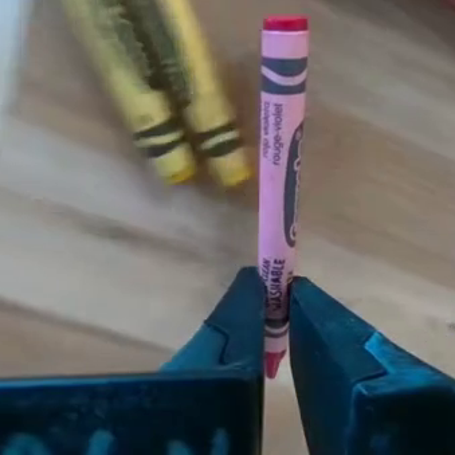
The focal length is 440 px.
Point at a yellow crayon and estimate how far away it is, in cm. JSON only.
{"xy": [106, 31], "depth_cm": 9.1}
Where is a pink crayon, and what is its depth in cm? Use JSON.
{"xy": [285, 28], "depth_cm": 7.6}
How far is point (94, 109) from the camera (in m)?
0.099
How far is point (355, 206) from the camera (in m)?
0.113
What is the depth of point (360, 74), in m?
0.096
